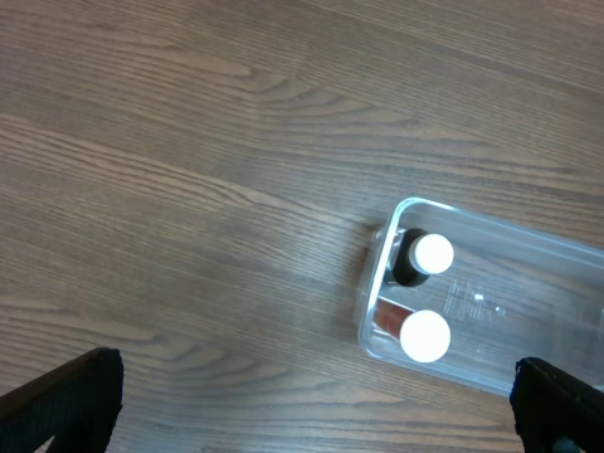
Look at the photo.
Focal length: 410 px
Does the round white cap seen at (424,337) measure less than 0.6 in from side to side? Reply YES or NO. NO
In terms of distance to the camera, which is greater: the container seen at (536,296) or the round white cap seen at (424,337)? the container
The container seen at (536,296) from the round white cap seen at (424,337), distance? 22.4 cm
